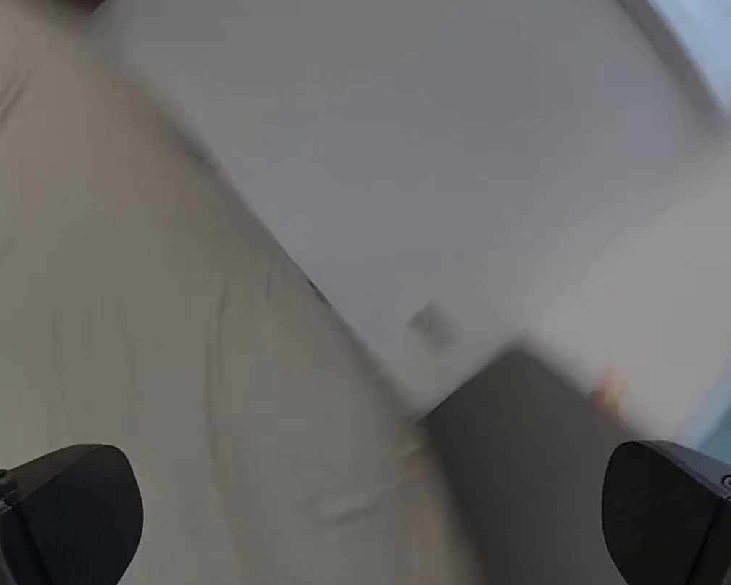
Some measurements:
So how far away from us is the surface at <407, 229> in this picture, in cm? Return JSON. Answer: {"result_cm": 145}
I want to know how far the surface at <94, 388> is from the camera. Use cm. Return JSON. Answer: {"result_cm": 30}
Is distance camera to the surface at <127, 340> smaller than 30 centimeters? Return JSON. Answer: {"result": false}
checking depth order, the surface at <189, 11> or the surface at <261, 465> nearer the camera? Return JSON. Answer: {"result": "surface at <261, 465>"}
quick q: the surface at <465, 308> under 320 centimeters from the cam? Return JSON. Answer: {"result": true}
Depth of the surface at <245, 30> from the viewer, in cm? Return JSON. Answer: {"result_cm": 135}
